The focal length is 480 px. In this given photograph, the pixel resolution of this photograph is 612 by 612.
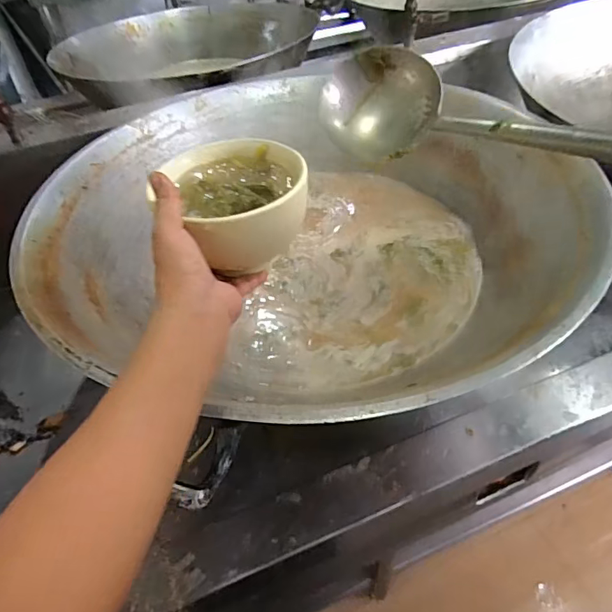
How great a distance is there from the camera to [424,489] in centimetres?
60.3

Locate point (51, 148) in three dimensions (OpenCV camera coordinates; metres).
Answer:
(-0.485, -0.300, 0.919)

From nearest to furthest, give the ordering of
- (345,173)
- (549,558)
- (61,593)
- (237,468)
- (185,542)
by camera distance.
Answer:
1. (61,593)
2. (185,542)
3. (237,468)
4. (345,173)
5. (549,558)

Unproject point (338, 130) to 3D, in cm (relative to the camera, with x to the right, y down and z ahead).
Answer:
(3.4, -18.3, 50.3)

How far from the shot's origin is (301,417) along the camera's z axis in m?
0.40

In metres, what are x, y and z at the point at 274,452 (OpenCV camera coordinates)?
(-0.044, 0.207, 0.680)

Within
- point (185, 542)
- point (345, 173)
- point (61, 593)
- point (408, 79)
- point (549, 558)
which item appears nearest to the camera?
point (61, 593)

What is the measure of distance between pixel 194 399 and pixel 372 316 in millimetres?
411

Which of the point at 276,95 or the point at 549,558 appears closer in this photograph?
the point at 276,95

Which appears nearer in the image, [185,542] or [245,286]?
[245,286]

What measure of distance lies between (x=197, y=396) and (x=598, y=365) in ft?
2.17

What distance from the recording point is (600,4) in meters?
1.08

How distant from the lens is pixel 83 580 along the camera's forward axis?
9.68 inches

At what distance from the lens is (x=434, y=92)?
51.2 cm

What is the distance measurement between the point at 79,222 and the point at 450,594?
116.9 centimetres

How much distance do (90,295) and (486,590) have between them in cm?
116.4

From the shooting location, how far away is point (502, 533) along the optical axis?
126.7cm

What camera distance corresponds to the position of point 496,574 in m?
1.22

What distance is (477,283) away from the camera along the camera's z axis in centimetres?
71.2

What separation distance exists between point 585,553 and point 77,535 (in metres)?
1.41

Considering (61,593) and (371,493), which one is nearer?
(61,593)

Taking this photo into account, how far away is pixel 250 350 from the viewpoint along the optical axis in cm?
65.2

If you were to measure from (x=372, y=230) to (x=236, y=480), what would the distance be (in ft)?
1.48
